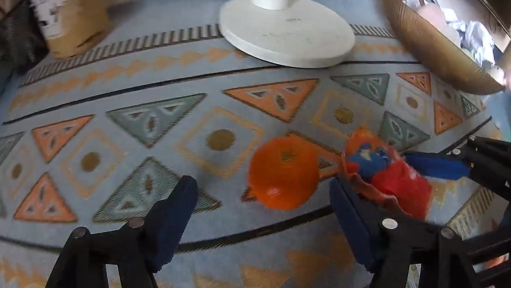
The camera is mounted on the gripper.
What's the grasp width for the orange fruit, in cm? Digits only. 3.8
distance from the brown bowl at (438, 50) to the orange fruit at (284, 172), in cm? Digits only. 23.4
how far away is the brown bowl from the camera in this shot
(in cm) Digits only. 18.1
